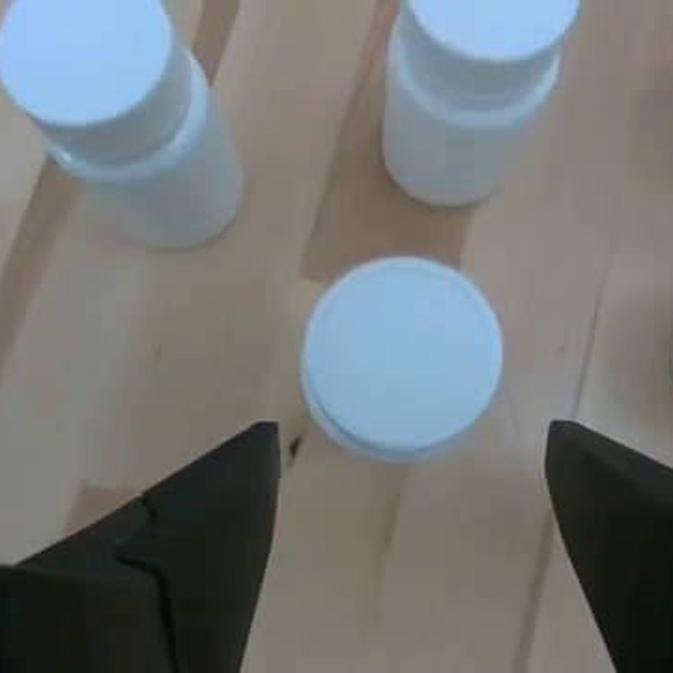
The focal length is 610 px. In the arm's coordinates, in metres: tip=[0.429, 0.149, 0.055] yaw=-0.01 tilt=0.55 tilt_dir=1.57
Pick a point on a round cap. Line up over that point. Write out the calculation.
Round cap: pixel (402, 333)
Going straight down, the gripper lands at: (415, 442)
Error right in the image: about -0.002 m
Error up in the image: about 0.019 m
Image right, in the arm's axes = (cos(yaw), sin(yaw)) = (cos(-0.01), sin(-0.01)) = (1.000, -0.010)
Image up, in the arm's axes = (-sin(yaw), cos(yaw)) = (0.010, 1.000)
Move = error right * image right + error up * image up = -0.002 * (1.000, -0.010) + 0.019 * (0.010, 1.000) = (-0.002, 0.019) m
Goal = tip + move = (0.429, 0.149) + (-0.002, 0.019) = (0.427, 0.168) m
Distance to move = sqrt((-0.002)^2 + 0.019^2) = 0.019 m
Already lined up (within 0.02 m)? 0.019 < 0.02, so yes
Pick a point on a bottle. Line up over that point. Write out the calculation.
Bottle: pixel (100, 71)
Going straight down, the gripper lands at: (415, 442)
Error right in the image: about -0.061 m
Error up in the image: about 0.071 m
Image right, in the arm's axes = (cos(yaw), sin(yaw)) = (cos(-0.01), sin(-0.01)) = (1.000, -0.010)
Image up, in the arm's axes = (-sin(yaw), cos(yaw)) = (0.010, 1.000)
Move = error right * image right + error up * image up = -0.061 * (1.000, -0.010) + 0.071 * (0.010, 1.000) = (-0.060, 0.072) m
Goal = tip + move = (0.429, 0.149) + (-0.060, 0.072) = (0.369, 0.221) m
Distance to move = sqrt((-0.060)^2 + 0.072^2) = 0.094 m
Already lined up (within 0.02 m)? 0.094 >= 0.02, so no
